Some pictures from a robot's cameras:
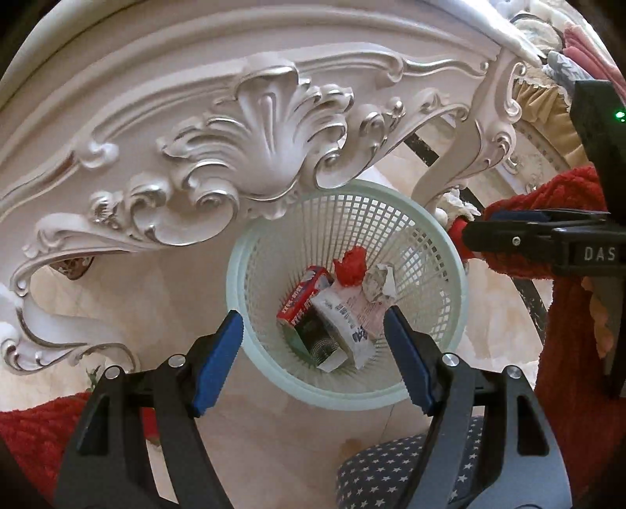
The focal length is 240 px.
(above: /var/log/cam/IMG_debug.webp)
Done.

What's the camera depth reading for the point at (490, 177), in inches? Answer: about 26.1 inches
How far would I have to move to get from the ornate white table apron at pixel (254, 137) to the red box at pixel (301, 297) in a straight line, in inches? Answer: about 10.8 inches
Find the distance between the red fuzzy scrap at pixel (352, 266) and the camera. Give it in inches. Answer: about 14.0 inches
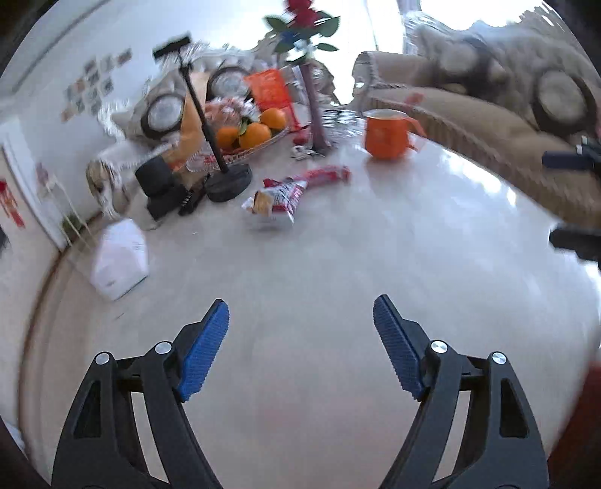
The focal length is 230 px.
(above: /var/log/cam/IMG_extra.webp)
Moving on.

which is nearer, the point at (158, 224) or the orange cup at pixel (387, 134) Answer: the orange cup at pixel (387, 134)
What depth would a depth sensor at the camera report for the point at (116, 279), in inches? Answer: about 10.6 inches
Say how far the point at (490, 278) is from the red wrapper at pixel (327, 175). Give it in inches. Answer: about 10.9 inches
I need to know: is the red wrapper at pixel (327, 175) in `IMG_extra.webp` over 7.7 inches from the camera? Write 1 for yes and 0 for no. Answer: 1
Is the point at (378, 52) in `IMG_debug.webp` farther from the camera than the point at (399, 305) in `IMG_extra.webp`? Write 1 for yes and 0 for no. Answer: 0
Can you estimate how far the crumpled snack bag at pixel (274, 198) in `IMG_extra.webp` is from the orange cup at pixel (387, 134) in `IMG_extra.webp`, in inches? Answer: about 8.8 inches
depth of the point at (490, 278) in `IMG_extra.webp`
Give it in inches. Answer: about 6.8 inches
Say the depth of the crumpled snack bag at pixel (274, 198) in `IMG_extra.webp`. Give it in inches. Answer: about 11.8 inches
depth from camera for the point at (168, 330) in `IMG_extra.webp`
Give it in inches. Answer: about 8.7 inches
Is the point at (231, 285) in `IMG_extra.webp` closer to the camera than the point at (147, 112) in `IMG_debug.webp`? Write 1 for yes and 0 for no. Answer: 0
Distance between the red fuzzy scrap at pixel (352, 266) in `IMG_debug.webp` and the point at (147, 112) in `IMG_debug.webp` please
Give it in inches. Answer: about 12.6 inches
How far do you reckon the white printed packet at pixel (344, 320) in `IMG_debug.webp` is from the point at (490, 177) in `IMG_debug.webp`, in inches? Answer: about 30.7 inches
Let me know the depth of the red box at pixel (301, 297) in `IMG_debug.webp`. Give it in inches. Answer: about 14.2 inches
